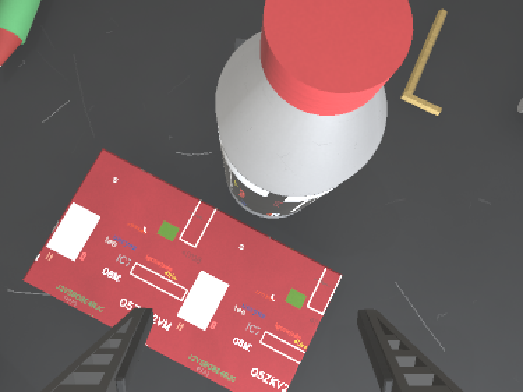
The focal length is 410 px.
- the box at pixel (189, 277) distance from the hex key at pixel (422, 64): 7.1 inches
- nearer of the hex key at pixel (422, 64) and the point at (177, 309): the point at (177, 309)
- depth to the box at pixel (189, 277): 7.5 inches
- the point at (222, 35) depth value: 9.4 inches
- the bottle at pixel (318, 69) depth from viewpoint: 3.1 inches
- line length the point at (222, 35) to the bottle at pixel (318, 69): 7.0 inches
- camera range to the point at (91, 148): 8.9 inches
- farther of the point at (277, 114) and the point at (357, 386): the point at (357, 386)
